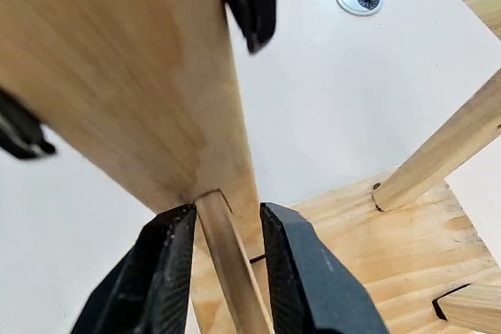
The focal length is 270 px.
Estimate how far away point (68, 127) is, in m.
0.06
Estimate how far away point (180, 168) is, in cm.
8.9
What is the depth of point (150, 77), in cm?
5.8
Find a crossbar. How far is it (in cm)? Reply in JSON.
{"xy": [231, 282], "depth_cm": 10.3}
